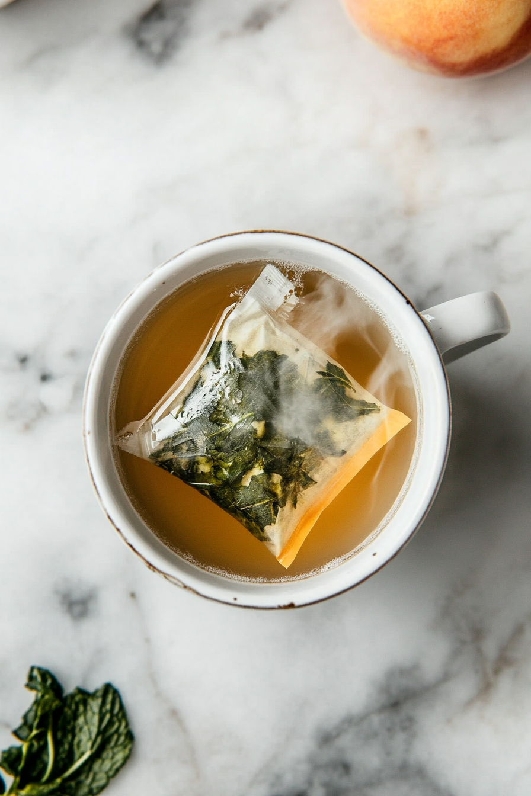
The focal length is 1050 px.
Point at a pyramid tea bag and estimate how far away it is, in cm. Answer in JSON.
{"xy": [264, 421], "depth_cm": 28.9}
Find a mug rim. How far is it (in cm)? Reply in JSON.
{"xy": [108, 462], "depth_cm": 27.8}
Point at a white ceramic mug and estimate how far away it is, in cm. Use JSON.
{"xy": [431, 396], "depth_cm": 27.2}
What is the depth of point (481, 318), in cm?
26.9
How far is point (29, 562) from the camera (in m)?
0.319
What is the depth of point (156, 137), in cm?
32.4
